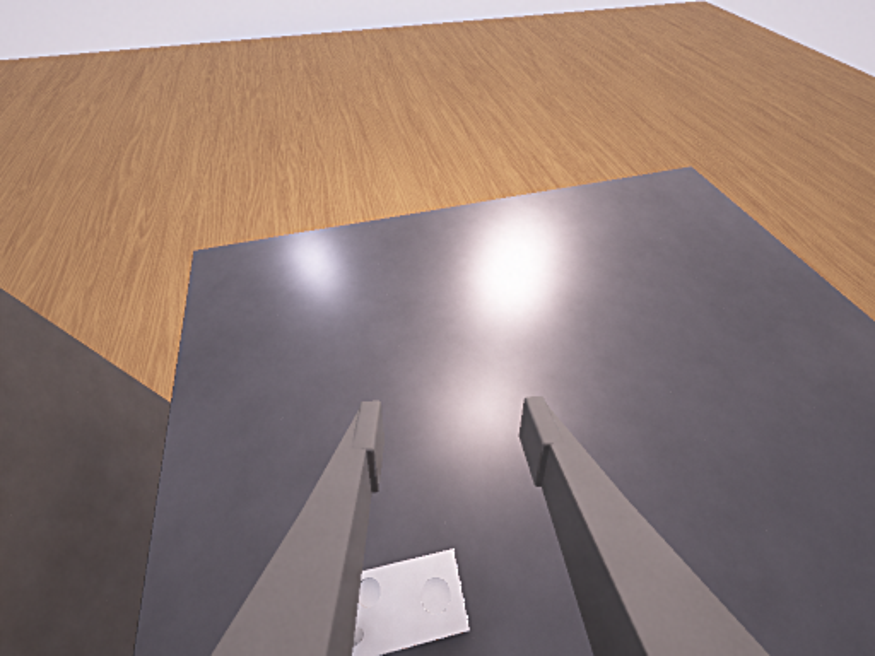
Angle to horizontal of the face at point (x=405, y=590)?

0 degrees.

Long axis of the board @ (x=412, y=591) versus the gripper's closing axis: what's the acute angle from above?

10 degrees.

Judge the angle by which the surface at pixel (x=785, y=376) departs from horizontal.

0 degrees.

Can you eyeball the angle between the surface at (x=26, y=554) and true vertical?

0 degrees.

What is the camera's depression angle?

55 degrees.

